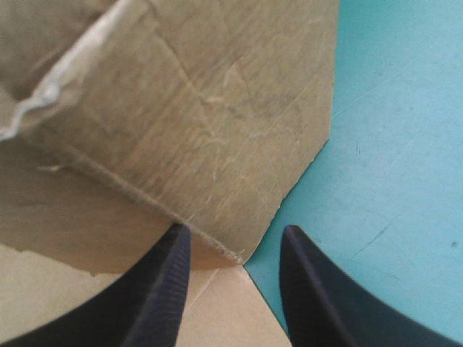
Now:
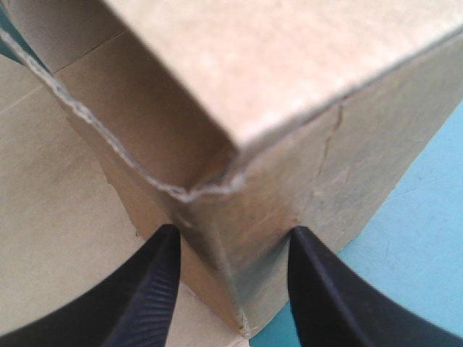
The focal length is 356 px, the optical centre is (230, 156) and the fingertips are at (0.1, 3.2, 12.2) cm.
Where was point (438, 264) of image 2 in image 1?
[410, 151]
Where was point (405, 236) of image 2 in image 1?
[373, 132]
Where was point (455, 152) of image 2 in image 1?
[413, 39]
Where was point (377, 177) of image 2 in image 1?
[291, 72]
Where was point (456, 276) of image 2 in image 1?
[429, 159]
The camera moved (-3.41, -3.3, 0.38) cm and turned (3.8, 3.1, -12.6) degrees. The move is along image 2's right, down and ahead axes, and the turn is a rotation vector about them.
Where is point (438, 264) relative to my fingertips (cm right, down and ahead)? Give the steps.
Match in image 1: (410, 151)
Lens distortion: small
With the camera's turn undone = (410, 151) rotated by (-3.8, -3.1, 12.6) degrees = (382, 211)
Shift in x = 382 - 438 = -56 px
Pixels from centre = 382 - 230 = 152 px
Depth = (focal length * move right - pixels from centre * move ahead) / shift = (356 * (-3.41) - 152 * 0.38) / (-56) = (-1213.96 - 57.76) / (-56) = -1271.72 / (-56) = 22.7 cm
Right of the camera ~ 13.1 cm
Down from the camera ~ 6.8 cm
Offset = (right, down, depth) - fingertips = (13.1, 6.8, 22.7) - (0.1, 3.2, 12.2) = (13.0, 3.6, 10.5) cm
Would the fingertips close on that exact spot? no
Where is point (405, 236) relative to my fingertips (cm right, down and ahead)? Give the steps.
Match in image 1: (373, 132)
Lens distortion: small
With the camera's turn undone = (373, 132) rotated by (-3.8, -3.1, 12.6) degrees = (350, 185)
Shift in x = 350 - 405 = -55 px
Pixels from centre = 350 - 230 = 120 px
Depth = (focal length * move right - pixels from centre * move ahead) / shift = (356 * (-3.41) - 120 * 0.38) / (-55) = (-1213.96 - 45.6) / (-55) = -1259.56 / (-55) = 22.9 cm
Right of the camera ~ 11.1 cm
Down from the camera ~ 5.0 cm
Offset = (right, down, depth) - fingertips = (11.1, 5.0, 22.9) - (0.1, 3.2, 12.2) = (11.0, 1.8, 10.7) cm
Would the fingertips close on that exact spot? no
